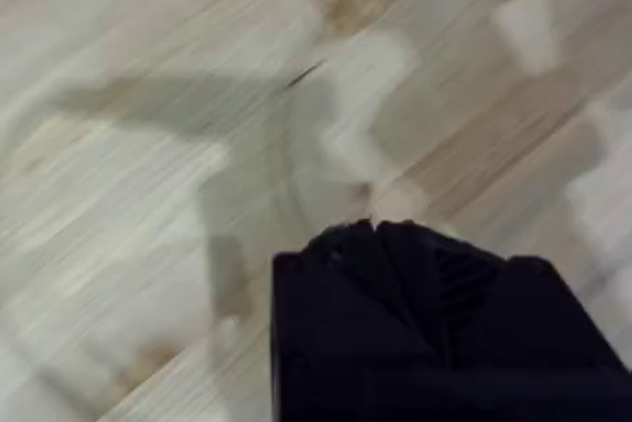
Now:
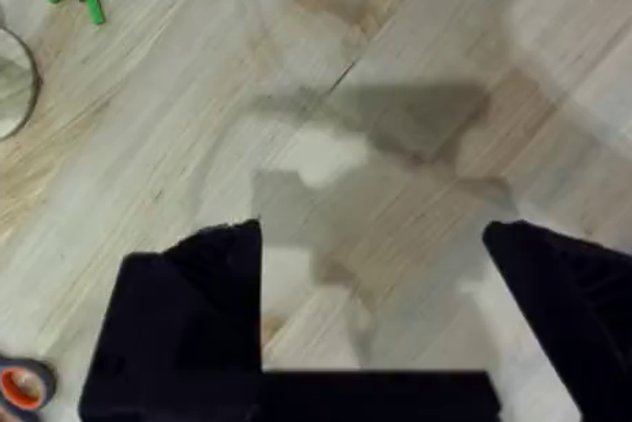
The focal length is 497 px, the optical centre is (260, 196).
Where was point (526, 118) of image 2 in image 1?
[477, 172]
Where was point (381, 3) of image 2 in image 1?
[363, 4]
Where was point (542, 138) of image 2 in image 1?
[487, 197]
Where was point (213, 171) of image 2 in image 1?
[117, 150]
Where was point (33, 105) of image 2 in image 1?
out of view
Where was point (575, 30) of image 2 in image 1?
[538, 95]
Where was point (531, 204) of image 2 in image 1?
hidden
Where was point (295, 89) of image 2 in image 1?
[245, 74]
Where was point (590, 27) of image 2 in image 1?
[551, 97]
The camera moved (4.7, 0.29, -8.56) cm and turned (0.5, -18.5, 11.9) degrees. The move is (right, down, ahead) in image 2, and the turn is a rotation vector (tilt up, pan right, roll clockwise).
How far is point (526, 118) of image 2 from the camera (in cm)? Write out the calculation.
Same point in image 1: (477, 172)
Lens distortion: small
Corrected for the turn = (477, 172) rotated by (-0.5, 18.5, -11.9) degrees = (694, 98)
Parallax in x = 694 - 526 = 168 px
Pixels from centre = 694 - 260 = 434 px
Depth = (focal length * move right - pixels from centre * move ahead) / parallax = (497 * 4.7 - 434 * (-8.56)) / 168 = (2335.9 - (-3715.04)) / 168 = 6050.94 / 168 = 36.0 cm
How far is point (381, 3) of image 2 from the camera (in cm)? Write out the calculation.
Same point in image 1: (363, 4)
Lens distortion: small
Corrected for the turn = (363, 4) rotated by (-0.5, 18.5, -11.9) degrees = (498, -50)
Parallax in x = 498 - 381 = 117 px
Pixels from centre = 498 - 260 = 238 px
Depth = (focal length * move right - pixels from centre * move ahead) / parallax = (497 * 4.7 - 238 * (-8.56)) / 117 = (2335.9 - (-2037.28)) / 117 = 4373.18 / 117 = 37.4 cm
